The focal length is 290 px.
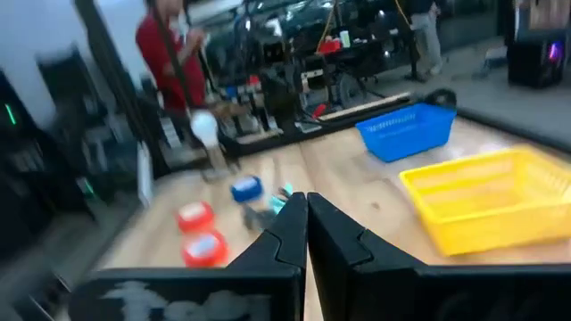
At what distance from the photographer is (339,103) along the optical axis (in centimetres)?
322.1

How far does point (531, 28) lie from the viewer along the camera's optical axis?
2.469 metres

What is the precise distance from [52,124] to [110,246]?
2733 millimetres

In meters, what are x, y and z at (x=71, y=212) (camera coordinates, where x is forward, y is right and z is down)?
(2.703, -1.997, 0.493)

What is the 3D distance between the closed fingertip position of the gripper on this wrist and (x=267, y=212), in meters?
0.352

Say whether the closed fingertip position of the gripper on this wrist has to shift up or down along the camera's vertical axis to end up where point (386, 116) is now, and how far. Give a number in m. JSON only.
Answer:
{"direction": "up", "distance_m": 0.110}

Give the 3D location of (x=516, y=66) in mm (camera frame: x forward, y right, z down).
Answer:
(2661, 2160, -873)

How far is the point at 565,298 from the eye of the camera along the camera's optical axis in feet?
0.110

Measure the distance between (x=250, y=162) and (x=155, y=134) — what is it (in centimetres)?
26.0

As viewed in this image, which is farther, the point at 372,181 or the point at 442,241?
the point at 372,181

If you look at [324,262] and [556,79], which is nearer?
[324,262]

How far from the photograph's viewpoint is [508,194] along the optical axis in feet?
1.179

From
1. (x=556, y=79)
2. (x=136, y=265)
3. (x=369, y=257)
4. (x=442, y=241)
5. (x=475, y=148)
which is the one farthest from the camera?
(x=556, y=79)

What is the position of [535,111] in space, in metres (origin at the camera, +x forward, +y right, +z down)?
(2.204, 1.940, -0.373)

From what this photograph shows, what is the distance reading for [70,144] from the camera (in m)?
2.538

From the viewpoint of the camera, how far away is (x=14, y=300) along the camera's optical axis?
0.342m

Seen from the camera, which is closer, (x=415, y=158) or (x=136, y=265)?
(x=136, y=265)

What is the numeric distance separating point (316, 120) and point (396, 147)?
302 mm

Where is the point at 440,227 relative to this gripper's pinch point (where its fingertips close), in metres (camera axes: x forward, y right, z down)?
(0.173, 0.143, 0.048)

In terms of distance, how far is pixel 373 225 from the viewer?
1.264ft

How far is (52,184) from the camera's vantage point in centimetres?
245.9

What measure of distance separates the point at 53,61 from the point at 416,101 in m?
2.858

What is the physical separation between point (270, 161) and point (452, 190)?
406mm

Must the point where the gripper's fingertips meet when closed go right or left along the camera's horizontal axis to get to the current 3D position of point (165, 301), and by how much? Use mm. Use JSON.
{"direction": "left", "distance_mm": 24}

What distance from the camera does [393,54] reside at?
12.316ft

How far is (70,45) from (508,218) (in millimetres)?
3159

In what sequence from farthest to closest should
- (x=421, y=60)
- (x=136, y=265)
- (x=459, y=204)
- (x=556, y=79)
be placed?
(x=421, y=60) → (x=556, y=79) → (x=136, y=265) → (x=459, y=204)
